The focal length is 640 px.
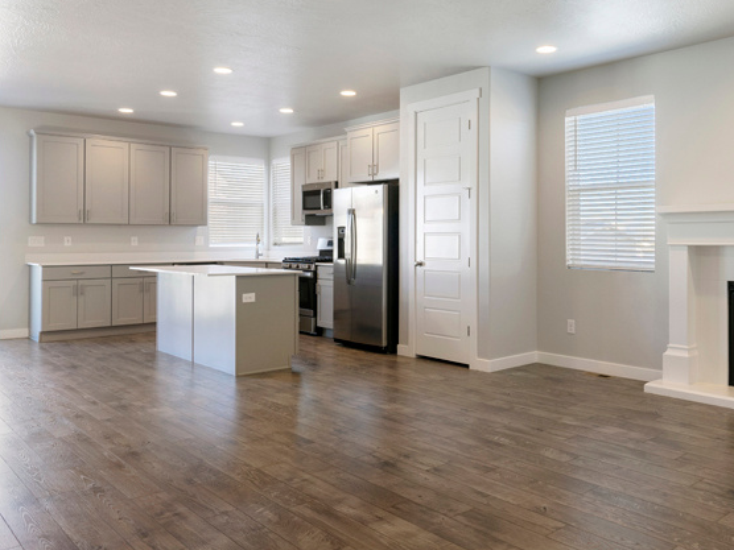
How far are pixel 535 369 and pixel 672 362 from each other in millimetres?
1269

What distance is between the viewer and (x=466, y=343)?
5895mm

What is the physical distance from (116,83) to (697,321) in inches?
228

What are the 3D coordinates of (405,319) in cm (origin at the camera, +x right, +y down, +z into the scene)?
(42, 44, 660)

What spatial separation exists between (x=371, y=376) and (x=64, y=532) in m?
3.12

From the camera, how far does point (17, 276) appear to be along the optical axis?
7.98 metres

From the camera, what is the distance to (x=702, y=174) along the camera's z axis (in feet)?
15.7

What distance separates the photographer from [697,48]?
4725 mm

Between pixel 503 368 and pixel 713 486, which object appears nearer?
pixel 713 486

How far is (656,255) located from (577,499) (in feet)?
9.44

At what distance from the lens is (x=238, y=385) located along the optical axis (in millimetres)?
5348

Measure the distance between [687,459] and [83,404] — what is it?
13.1ft

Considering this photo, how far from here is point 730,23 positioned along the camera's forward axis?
13.8 ft

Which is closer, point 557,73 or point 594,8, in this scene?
point 594,8

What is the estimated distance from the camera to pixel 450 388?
5114mm

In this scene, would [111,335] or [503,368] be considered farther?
[111,335]

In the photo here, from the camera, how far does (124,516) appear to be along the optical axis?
2910 mm

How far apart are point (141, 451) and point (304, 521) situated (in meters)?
1.37

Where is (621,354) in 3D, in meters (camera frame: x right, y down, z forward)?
(2.20, 0.67, 5.42)

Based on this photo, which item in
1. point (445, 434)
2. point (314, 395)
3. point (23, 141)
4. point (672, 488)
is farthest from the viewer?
point (23, 141)

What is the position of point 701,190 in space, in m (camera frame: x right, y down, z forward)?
(2.62, -0.66, 4.79)

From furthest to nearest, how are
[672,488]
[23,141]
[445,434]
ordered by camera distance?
[23,141] > [445,434] > [672,488]

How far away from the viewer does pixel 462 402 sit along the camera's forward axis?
4.65 metres
